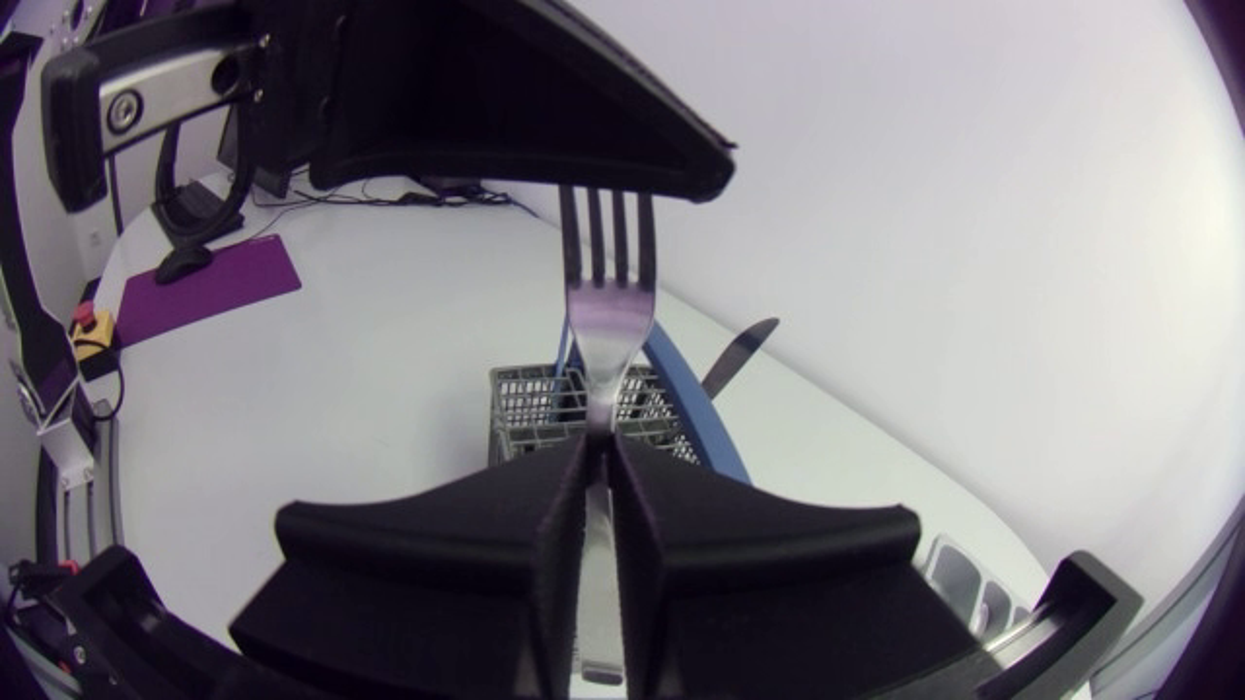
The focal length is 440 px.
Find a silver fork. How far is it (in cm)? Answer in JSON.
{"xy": [611, 302], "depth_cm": 10.5}
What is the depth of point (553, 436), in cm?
29.3
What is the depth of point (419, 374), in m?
0.482
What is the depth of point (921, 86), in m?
0.424
